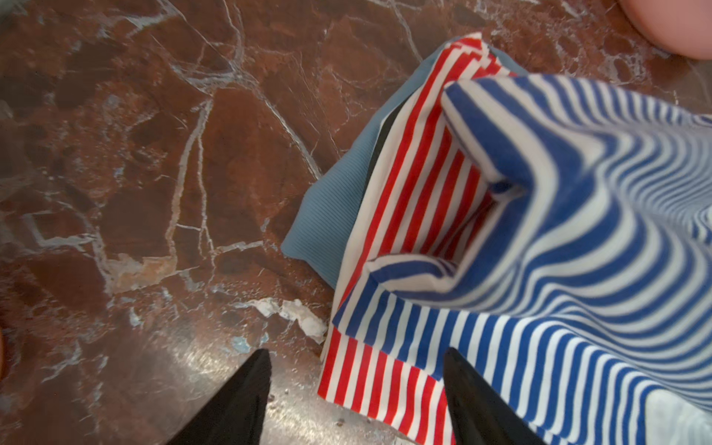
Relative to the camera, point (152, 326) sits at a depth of 13.6 cm.
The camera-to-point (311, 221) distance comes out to 14.2 cm.
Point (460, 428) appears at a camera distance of 8.0 cm.
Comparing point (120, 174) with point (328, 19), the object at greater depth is point (328, 19).
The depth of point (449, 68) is 11.2 cm.
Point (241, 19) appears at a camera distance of 15.7 cm.
